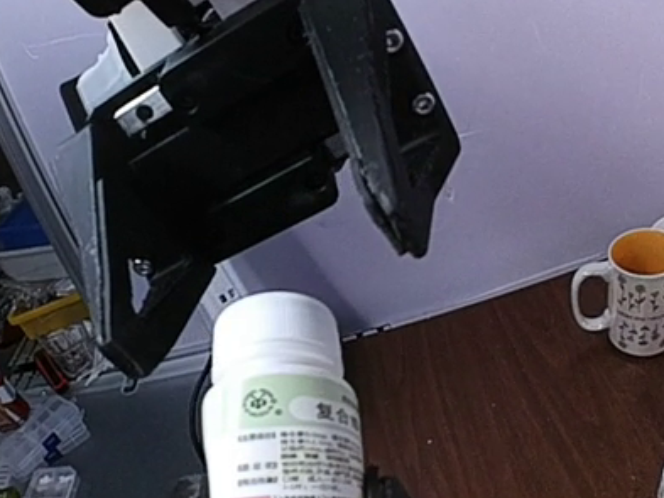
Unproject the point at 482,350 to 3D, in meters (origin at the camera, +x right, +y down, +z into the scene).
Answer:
(0.183, 0.125, 0.679)

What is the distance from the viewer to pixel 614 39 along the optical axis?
0.652 metres

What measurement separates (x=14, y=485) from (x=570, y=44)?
3.028ft

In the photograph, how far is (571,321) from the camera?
66.9cm

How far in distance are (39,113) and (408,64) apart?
628mm

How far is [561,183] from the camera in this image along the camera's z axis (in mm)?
747

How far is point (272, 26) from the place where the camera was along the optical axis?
0.150m

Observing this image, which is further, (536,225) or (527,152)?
(536,225)

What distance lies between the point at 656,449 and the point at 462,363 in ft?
0.846

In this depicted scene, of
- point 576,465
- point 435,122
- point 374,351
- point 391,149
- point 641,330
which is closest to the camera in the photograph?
point 391,149

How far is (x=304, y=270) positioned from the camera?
0.785 meters

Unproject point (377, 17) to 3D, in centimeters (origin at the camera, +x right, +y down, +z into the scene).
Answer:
(1.2, -5.7, 13.4)

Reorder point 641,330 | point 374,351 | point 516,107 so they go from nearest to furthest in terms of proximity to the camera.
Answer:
point 641,330 < point 516,107 < point 374,351

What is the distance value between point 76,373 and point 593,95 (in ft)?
2.835

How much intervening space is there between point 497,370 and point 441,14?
41.9 centimetres

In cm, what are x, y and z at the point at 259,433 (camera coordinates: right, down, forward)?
(-1.1, 2.9, 8.8)

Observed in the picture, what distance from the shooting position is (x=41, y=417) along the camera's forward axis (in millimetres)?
708

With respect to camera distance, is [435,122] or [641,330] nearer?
[435,122]

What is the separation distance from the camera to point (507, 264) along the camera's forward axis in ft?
2.637

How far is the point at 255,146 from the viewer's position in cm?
17.9

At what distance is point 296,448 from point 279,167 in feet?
0.369

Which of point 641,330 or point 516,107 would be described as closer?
point 641,330

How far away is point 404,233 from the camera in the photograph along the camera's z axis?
0.108 meters
